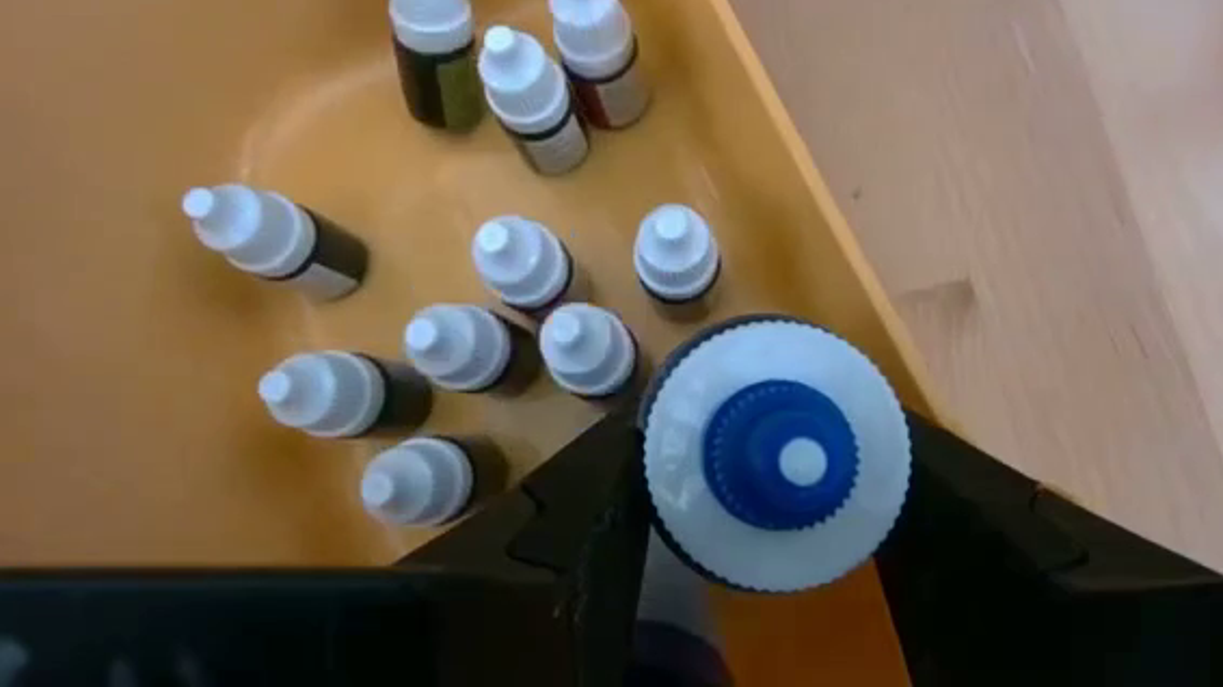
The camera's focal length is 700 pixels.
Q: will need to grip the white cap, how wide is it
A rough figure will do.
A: 0.03m
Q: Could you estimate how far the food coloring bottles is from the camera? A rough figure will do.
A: 0.13m
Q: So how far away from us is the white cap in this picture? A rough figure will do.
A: 0.07m
